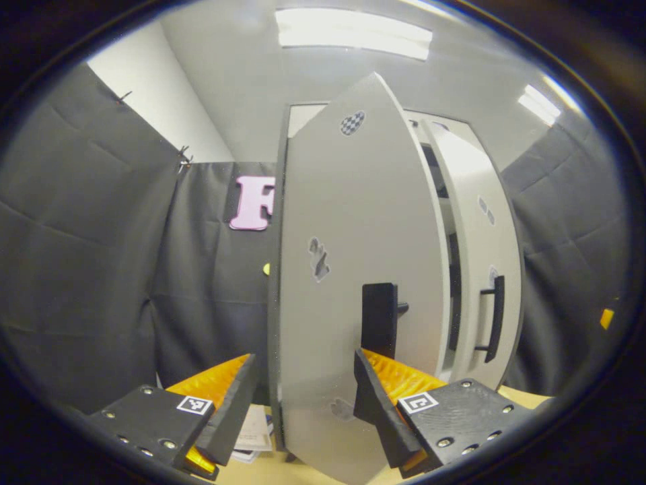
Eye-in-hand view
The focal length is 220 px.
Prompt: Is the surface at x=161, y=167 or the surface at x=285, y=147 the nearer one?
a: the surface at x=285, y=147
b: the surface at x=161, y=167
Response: a

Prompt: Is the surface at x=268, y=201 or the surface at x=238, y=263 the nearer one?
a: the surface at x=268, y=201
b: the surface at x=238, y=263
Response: b

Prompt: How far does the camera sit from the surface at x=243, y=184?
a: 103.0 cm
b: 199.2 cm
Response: a

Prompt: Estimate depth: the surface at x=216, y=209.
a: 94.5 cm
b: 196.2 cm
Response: a

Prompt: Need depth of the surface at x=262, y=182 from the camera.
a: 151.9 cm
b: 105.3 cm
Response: b

